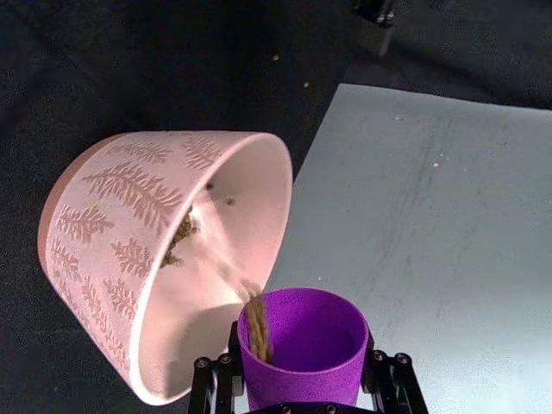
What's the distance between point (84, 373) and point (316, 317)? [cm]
16.6 centimetres
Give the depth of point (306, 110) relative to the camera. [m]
0.414 metres
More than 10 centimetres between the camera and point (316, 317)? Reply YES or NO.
YES
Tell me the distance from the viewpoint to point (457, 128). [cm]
75.2 centimetres
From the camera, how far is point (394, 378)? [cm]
13.4 centimetres
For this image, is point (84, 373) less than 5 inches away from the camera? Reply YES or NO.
NO
